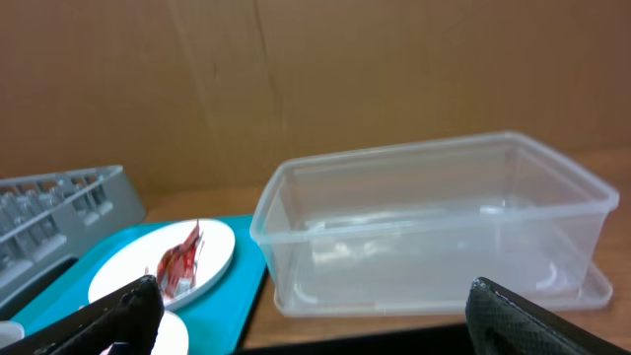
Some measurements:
1. In the approach direction, what's the distance between the fingertips and the tub located at (433, 227)? Spell it out.
One hundred forty-nine millimetres.
2. Find the left/right offset of the tub located at (433, 227) relative to the tips of the gripper. Spell it out.
Ninety-eight millimetres right.
